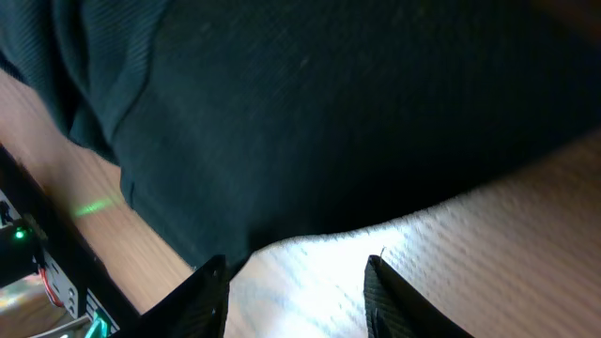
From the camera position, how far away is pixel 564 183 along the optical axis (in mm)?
96

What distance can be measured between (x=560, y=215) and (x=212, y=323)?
11.3 centimetres

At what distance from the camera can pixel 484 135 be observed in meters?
0.102

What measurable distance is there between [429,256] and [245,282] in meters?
0.122

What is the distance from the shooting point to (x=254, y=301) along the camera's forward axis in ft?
0.662

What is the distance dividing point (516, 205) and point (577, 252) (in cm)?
2.2

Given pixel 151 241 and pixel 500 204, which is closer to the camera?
pixel 500 204

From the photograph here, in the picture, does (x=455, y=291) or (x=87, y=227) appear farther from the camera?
(x=87, y=227)

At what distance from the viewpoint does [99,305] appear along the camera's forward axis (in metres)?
0.316

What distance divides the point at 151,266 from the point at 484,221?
0.260 metres

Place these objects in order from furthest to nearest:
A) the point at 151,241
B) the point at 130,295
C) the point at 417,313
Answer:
the point at 130,295 > the point at 151,241 > the point at 417,313

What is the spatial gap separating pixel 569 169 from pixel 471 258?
0.046 meters

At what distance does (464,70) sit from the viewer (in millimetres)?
98

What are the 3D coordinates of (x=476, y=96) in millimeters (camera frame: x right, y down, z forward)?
(58, -23, 99)

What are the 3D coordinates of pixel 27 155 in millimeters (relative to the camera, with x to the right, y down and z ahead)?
(-321, -15, 359)

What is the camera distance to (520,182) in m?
0.102

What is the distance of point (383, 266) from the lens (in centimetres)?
8.4

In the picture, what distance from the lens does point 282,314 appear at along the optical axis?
0.190 meters

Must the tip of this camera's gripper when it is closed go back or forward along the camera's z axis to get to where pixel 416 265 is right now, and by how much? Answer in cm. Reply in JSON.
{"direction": "forward", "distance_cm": 3.6}

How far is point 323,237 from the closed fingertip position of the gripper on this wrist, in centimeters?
6.0

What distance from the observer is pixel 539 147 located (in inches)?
3.78

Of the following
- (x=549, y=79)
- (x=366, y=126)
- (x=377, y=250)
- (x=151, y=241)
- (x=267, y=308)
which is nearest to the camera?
(x=549, y=79)

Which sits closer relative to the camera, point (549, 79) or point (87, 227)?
point (549, 79)

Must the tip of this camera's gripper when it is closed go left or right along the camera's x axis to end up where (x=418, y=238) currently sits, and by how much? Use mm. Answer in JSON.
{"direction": "right", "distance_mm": 51}

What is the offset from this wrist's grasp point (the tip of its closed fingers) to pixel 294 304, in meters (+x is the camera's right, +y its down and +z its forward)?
(-0.002, 0.047, 0.086)

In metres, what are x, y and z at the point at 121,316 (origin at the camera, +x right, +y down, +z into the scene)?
(-0.182, 0.154, 0.312)

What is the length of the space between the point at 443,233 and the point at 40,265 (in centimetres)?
42.7
